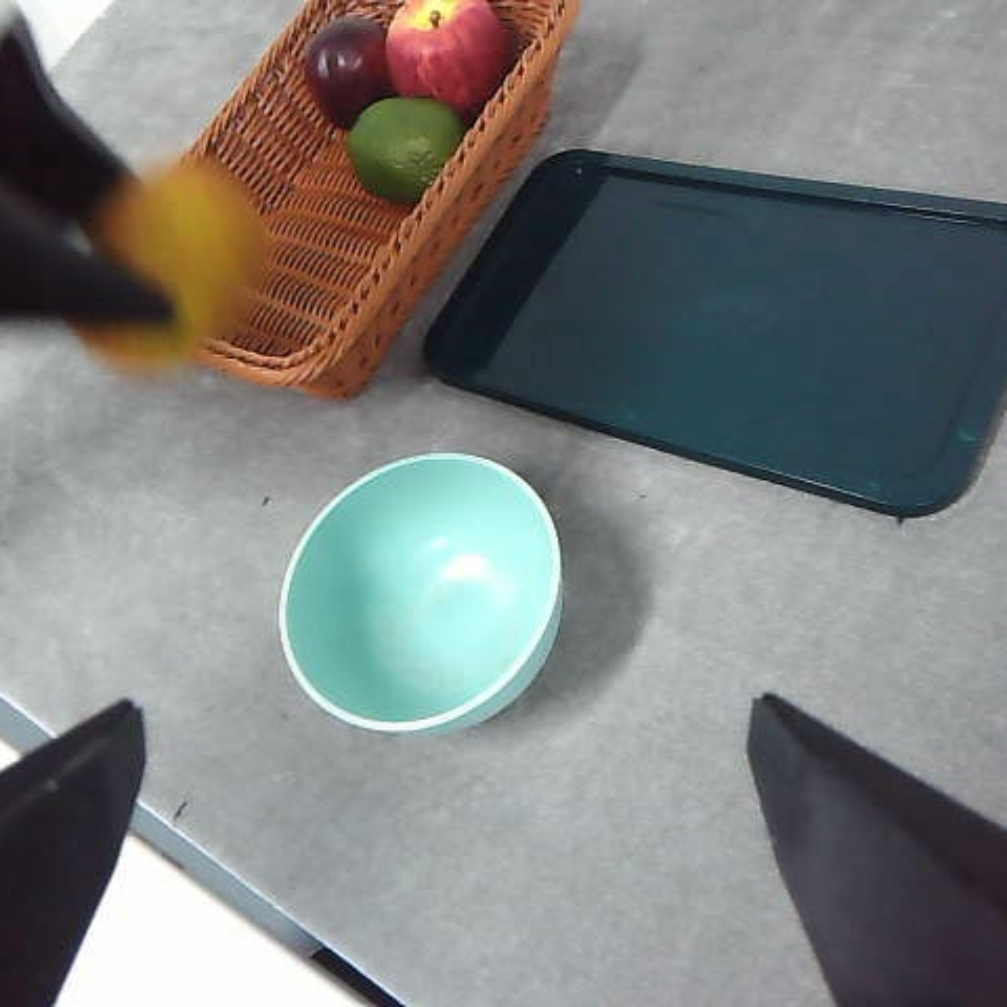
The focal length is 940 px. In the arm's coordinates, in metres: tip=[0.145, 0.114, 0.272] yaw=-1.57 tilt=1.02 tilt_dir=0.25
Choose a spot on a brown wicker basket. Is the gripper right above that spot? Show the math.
Brown wicker basket: at (349, 319)
Spot straight below the gripper: (727, 990)
Gap right in the image ≈ -0.122 m
Gap up in the image ≈ 0.282 m
Image right, in the arm's axes = (cos(yaw), sin(yaw)) = (cos(-1.57), sin(-1.57)) = (0.001, -1.000)
Image up, in the arm's axes = (-sin(yaw), cos(yaw)) = (1.000, 0.001)
Move = gap right × image right + gap up × image up = -0.122 × (0.001, -1.000) + 0.282 × (1.000, 0.001) = (0.282, 0.122) m
Goal = tip + move = (0.145, 0.114) + (0.282, 0.122) = (0.427, 0.236) m
Length of the move = √(0.282² + 0.122²) = 0.307 m
Lined up (within 0.02 m)? 0.307 ≥ 0.02, so no
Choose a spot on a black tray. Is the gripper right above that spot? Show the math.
Black tray: at (819, 336)
Spot straight below the gripper: (727, 990)
Gap right in the image ≈ 0.083 m
Gap up in the image ≈ 0.259 m
Image right, in the arm's axes = (cos(yaw), sin(yaw)) = (cos(-1.57), sin(-1.57)) = (0.001, -1.000)
Image up, in the arm's axes = (-sin(yaw), cos(yaw)) = (1.000, 0.001)
Move = gap right × image right + gap up × image up = 0.083 × (0.001, -1.000) + 0.259 × (1.000, 0.001) = (0.259, -0.083) m
Goal = tip + move = (0.145, 0.114) + (0.259, -0.083) = (0.404, 0.031) m
Length of the move = √(0.259² + (-0.083)²) = 0.272 m
Lined up (within 0.02 m)? 0.272 ≥ 0.02, so no
